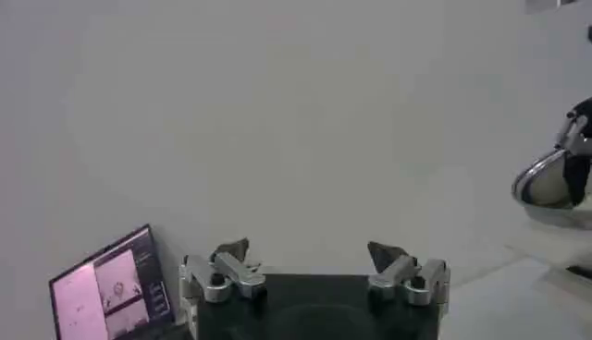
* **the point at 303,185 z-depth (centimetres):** 69.8
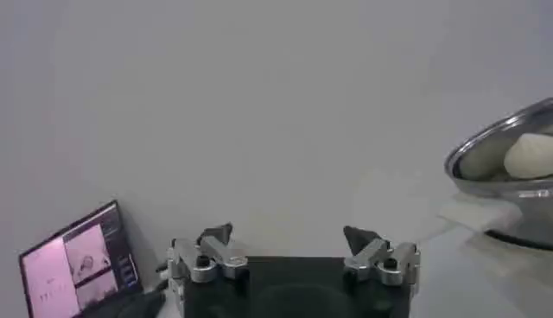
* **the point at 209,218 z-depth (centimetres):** 75.3
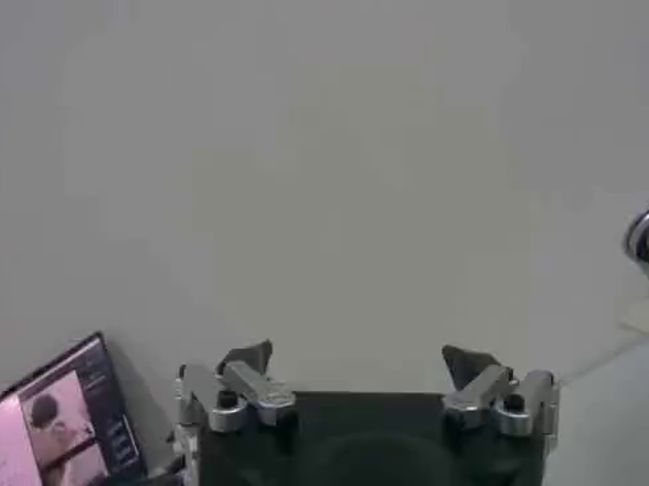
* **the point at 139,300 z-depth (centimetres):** 75.4
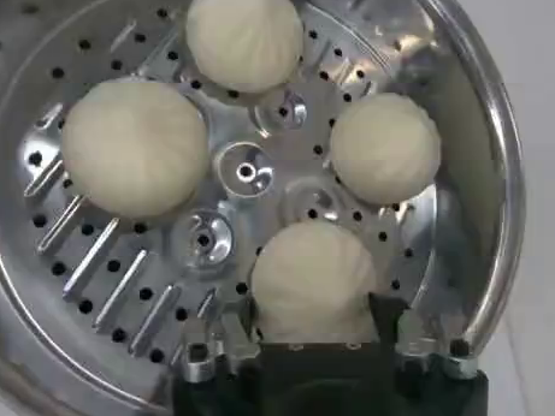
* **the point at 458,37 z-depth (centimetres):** 23.1
